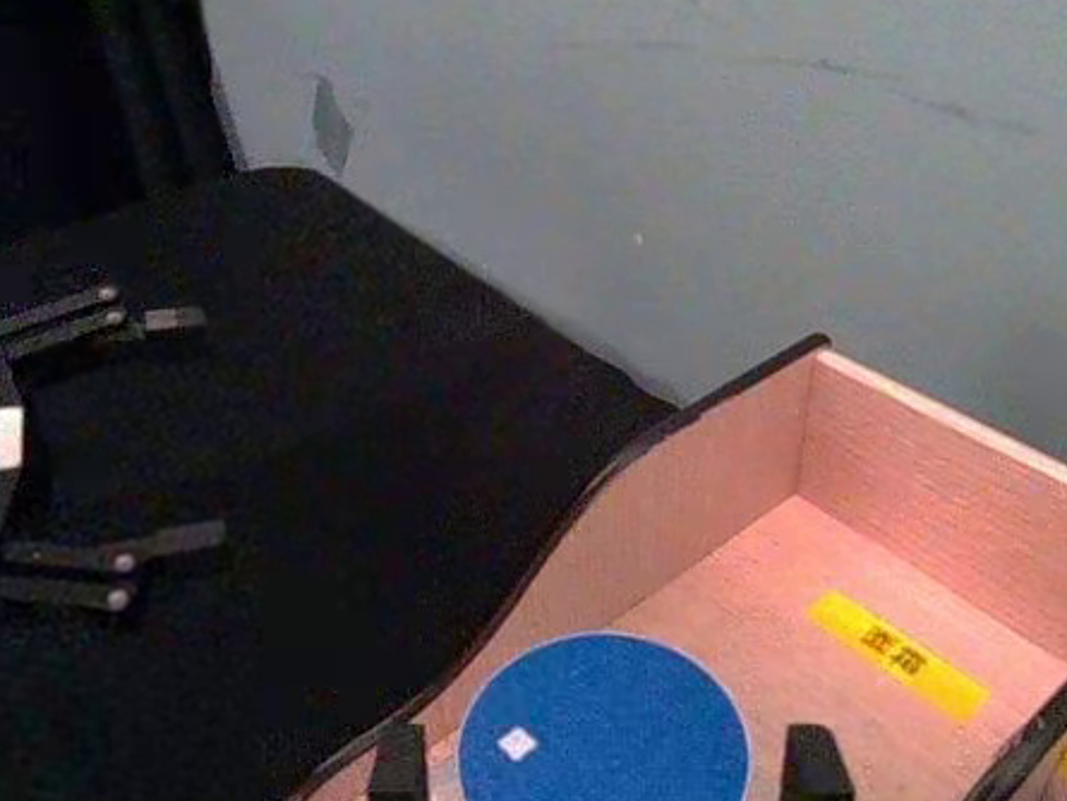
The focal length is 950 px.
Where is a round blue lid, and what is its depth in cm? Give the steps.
Pixel: (603, 759)
Edges: (459, 762), (749, 762)
Size in the image = 749 - 459 = 290 px
Real size ≈ 4.6 cm
Depth = focal length * real size / size in the image = 950 * 4.6 / 290 = 15.1 cm
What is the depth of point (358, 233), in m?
0.652
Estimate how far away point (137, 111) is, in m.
0.789
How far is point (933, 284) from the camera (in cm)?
33.0
